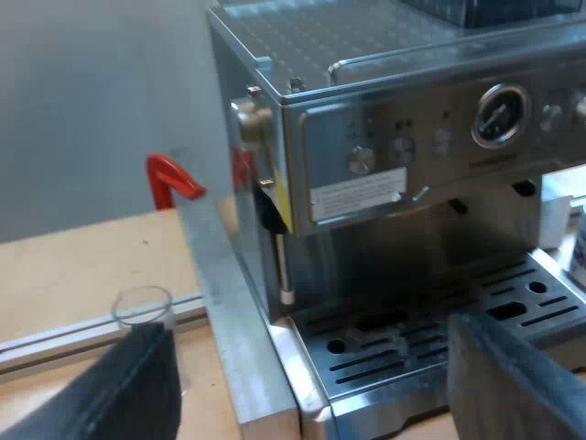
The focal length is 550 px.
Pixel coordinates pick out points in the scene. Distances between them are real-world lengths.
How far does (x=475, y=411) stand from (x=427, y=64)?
0.948 feet

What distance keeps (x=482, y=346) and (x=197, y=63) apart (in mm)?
969

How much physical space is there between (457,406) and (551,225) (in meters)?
0.637

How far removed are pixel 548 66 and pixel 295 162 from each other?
0.182 metres

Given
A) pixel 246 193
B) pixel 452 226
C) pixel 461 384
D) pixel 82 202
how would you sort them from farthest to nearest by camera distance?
pixel 82 202 → pixel 452 226 → pixel 246 193 → pixel 461 384

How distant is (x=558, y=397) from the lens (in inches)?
3.19

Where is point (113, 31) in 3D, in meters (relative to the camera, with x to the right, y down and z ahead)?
(-0.311, -0.337, 0.934)

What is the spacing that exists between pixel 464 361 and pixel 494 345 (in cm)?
1.3

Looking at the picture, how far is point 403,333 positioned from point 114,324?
31.1cm

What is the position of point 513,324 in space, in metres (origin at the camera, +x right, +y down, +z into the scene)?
(0.202, 0.087, 0.531)

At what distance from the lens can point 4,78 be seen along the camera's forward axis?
0.922m

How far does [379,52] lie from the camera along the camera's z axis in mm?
389

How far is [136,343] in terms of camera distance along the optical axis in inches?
4.05

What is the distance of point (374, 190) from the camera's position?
0.377 m

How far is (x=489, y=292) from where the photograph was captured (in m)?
0.570

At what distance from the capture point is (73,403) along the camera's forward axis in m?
0.084

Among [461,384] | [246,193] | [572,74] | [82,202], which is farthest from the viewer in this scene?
[82,202]

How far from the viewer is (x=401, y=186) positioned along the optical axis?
38.4 cm

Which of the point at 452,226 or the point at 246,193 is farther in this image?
the point at 452,226

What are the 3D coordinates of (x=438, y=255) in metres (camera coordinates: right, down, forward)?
(0.146, 0.023, 0.590)

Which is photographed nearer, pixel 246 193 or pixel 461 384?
pixel 461 384

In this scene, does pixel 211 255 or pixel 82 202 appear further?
pixel 82 202

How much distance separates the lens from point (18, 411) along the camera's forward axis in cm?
56.0
